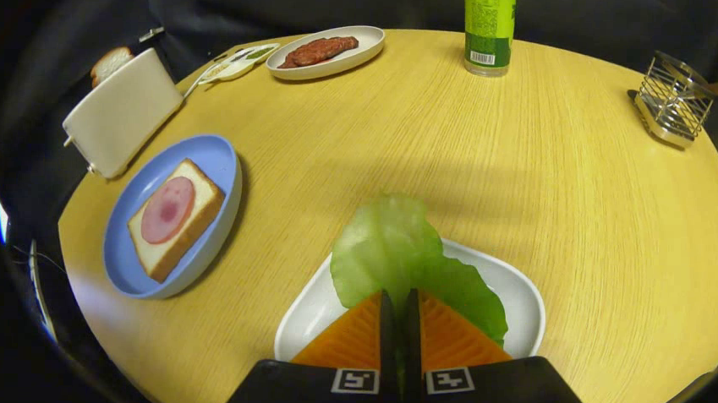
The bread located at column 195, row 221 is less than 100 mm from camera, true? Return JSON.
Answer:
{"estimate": false}
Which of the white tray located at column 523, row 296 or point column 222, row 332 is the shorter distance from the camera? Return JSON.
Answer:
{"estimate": "white tray located at column 523, row 296"}
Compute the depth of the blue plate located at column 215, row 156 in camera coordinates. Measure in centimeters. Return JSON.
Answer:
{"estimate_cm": 28.1}
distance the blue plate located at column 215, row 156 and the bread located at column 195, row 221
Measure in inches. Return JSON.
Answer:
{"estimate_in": 4.0}
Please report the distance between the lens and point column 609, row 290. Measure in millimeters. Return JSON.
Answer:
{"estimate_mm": 128}
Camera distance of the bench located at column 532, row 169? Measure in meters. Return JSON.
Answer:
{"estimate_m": 0.203}
